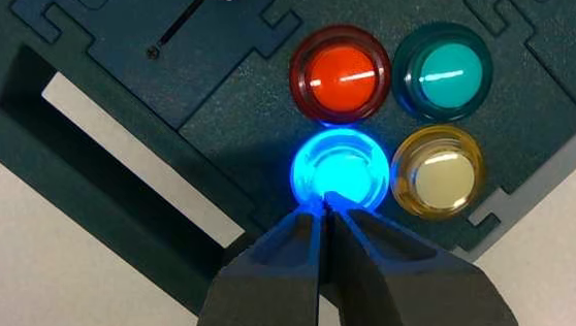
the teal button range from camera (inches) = 5.4
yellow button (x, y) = <438, 172>
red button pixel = <340, 74>
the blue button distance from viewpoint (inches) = 5.7
